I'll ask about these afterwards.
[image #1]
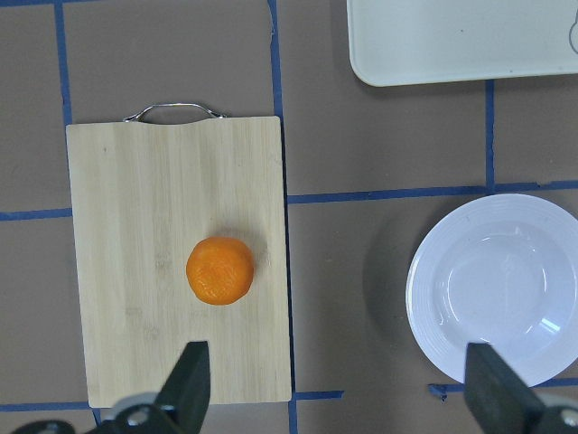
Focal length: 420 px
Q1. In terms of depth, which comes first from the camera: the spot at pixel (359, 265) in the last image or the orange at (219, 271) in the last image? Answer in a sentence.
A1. Of the spot at pixel (359, 265) in the last image and the orange at (219, 271) in the last image, the one in front from the camera's view is the orange at (219, 271) in the last image.

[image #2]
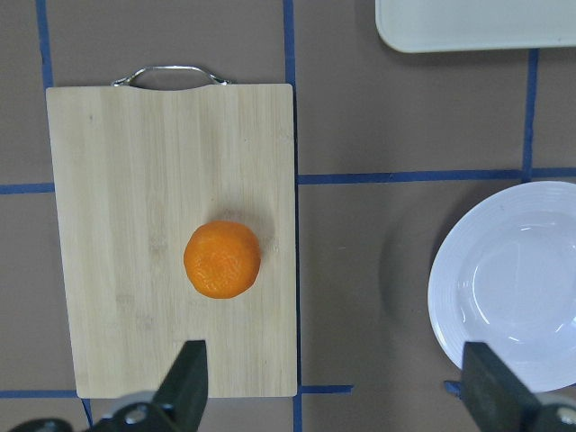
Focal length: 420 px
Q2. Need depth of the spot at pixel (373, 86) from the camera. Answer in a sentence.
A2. By my estimate, the spot at pixel (373, 86) is 364 mm from the camera.

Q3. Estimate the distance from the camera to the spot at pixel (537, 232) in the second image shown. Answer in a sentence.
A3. By my estimate, the spot at pixel (537, 232) in the second image shown is 382 mm from the camera.

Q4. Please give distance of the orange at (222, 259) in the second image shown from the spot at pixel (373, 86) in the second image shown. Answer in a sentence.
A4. A straight line from the orange at (222, 259) in the second image shown to the spot at pixel (373, 86) in the second image shown would be 197 mm long.

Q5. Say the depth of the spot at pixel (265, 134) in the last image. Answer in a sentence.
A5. From the lens, the spot at pixel (265, 134) in the last image is about 364 mm away.

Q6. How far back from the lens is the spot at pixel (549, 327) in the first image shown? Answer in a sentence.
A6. Looking through the camera, the spot at pixel (549, 327) in the first image shown is about 483 mm away.

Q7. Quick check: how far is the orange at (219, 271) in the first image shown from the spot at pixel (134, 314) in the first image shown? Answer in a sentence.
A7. As the crow flies, the orange at (219, 271) in the first image shown to the spot at pixel (134, 314) in the first image shown is 147 mm.

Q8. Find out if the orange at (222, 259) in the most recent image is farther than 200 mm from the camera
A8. yep

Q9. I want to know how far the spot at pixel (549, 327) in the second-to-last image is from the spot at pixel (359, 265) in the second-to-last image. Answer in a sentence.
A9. The vector from the spot at pixel (549, 327) in the second-to-last image to the spot at pixel (359, 265) in the second-to-last image has a length of 230 mm.

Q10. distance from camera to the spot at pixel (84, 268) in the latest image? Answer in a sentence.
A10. The spot at pixel (84, 268) in the latest image lies at roughly 393 mm from the camera.

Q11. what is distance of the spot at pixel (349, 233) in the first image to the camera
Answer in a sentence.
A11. The spot at pixel (349, 233) in the first image sits 491 mm from the camera.

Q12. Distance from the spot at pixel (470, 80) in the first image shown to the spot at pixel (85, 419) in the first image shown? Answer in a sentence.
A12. Going straight from the spot at pixel (85, 419) in the first image shown to the spot at pixel (470, 80) in the first image shown covers 613 mm.

